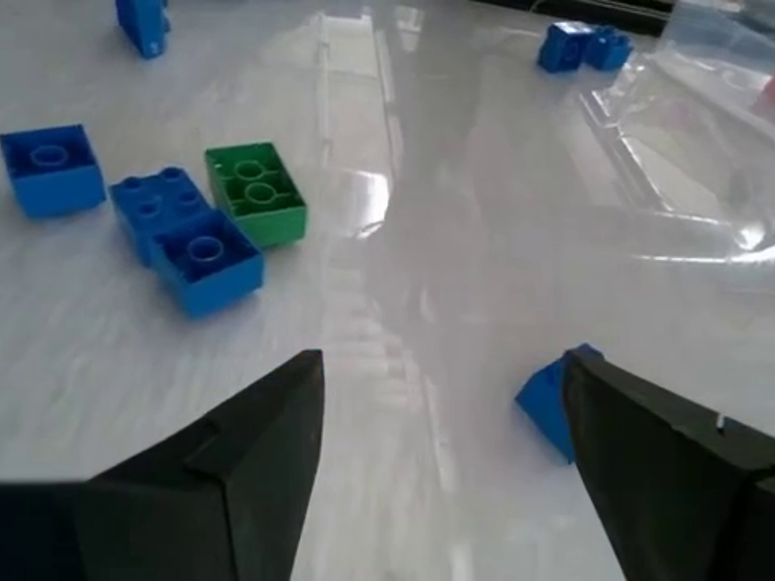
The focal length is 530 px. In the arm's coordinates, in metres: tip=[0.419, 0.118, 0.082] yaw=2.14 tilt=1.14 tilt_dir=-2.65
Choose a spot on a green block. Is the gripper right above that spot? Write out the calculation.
Green block: pixel (255, 194)
Going straight down, the gripper lands at: (375, 521)
Error right in the picture ≈ -0.060 m
Error up in the picture ≈ 0.125 m
Picture right, in the arm's axes = (cos(yaw), sin(yaw)) = (cos(2.14), sin(2.14)) = (-0.539, 0.842)
Picture up, in the arm's axes = (-sin(yaw), cos(yaw)) = (-0.842, -0.539)
Move = error right · picture right + error up · picture up = -0.060 · (-0.539, 0.842) + 0.125 · (-0.842, -0.539) = (-0.073, -0.118) m
Goal = tip + move = (0.419, 0.118) + (-0.073, -0.118) = (0.346, 0.000) m
Length of the move = √((-0.073)² + (-0.118)²) = 0.139 m
Lined up (within 0.02 m)? 0.139 ≥ 0.02, so no
